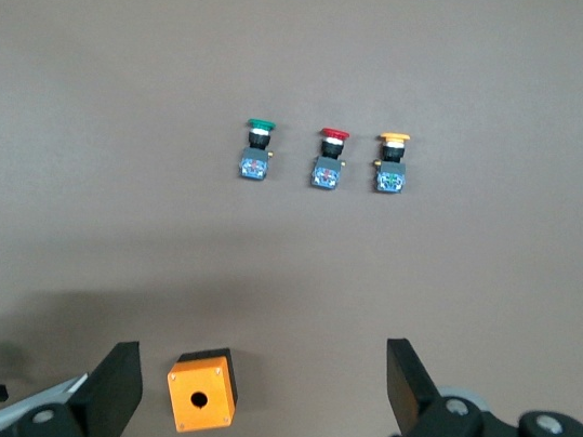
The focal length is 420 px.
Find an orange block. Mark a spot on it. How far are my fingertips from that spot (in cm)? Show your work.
Where the fingertips would meet: at (263, 347), depth ≈ 16.4 cm
Orange block: at (200, 378), depth ≈ 52.9 cm
Ahead = object depth - fingertip depth = 52.9 - 16.4 = 36.5 cm
Right of the fingertips ≈ -10.4 cm
Down from the fingertips ≈ 17.2 cm
Distance = sqrt(ahead^2 + right^2 + down^2) = sqrt(36.5^2 + (-10.4)^2 + 17.2^2) = 41.7 cm
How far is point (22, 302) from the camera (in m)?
0.596
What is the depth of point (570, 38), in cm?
55.7
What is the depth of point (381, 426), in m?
0.590
